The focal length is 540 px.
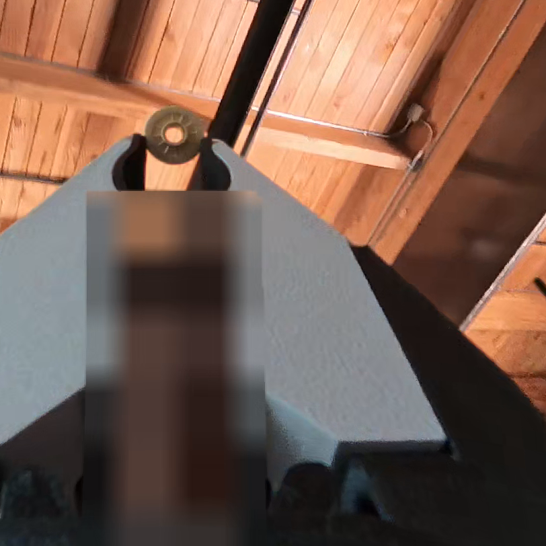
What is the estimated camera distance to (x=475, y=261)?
132.99 inches

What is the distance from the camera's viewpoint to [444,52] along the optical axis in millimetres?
3400

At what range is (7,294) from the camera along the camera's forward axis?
0.080 m

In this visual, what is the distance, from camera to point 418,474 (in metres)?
0.069

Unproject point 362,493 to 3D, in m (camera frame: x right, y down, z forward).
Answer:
(0.009, 0.023, 0.068)

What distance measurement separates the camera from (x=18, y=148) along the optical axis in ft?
8.577

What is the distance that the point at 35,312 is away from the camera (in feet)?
0.257

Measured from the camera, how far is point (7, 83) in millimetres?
2091

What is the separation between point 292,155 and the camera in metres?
3.402

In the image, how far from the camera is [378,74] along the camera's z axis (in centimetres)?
330.7

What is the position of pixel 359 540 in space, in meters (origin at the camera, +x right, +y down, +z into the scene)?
(0.007, 0.024, 0.059)
